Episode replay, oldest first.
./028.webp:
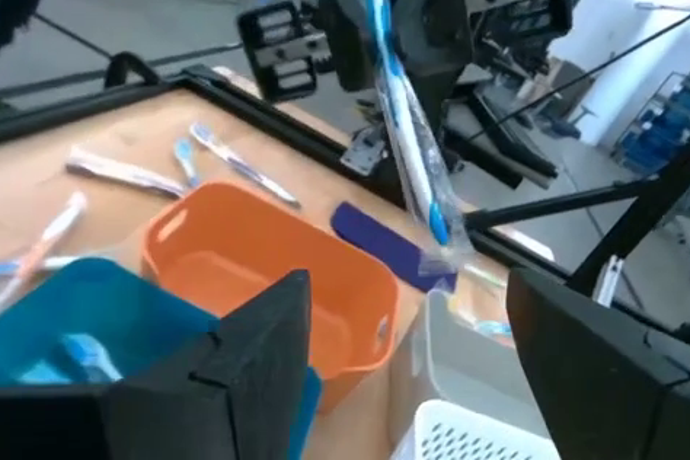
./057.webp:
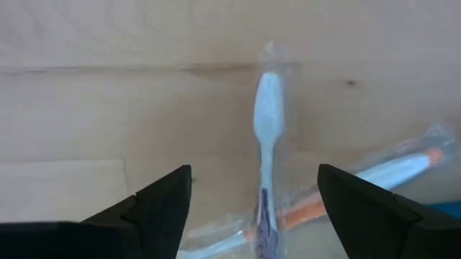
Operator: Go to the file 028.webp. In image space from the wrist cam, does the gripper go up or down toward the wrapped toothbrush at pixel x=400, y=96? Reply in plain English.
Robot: As shown by the wrist cam, the gripper reaches the wrapped toothbrush at pixel x=400, y=96 in aim by moving up.
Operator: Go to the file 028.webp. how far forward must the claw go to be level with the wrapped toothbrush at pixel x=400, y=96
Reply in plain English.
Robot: Along the tool axis, the wrapped toothbrush at pixel x=400, y=96 sits beyond the tool tip by 0.101 m.
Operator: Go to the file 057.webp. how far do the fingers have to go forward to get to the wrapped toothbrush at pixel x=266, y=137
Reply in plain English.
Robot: Projected onto the approach axis, the distance from the fingertips to the wrapped toothbrush at pixel x=266, y=137 comes to 0.016 m.
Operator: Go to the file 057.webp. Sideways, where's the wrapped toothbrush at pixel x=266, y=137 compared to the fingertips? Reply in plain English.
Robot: Seen from the wrist camera, the wrapped toothbrush at pixel x=266, y=137 is offset from the fingertips by 0.008 m right.
